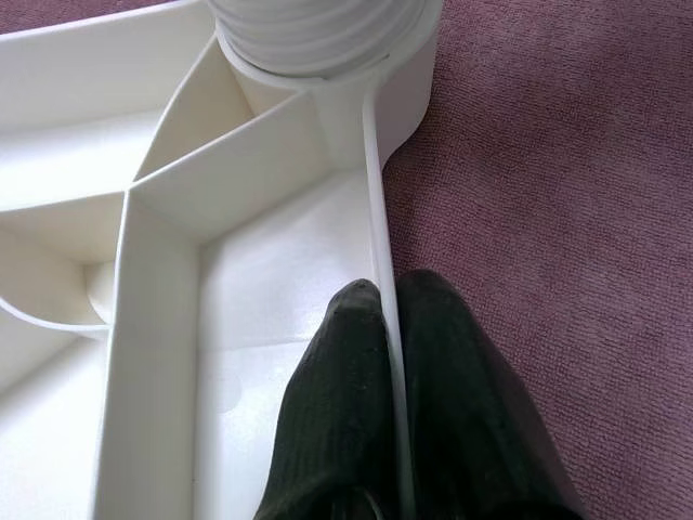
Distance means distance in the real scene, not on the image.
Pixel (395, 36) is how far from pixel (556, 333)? approximately 3.2 inches
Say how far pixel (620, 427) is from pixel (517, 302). approximately 1.4 inches
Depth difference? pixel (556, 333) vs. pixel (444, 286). approximately 1.2 inches
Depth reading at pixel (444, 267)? approximately 4.8 inches
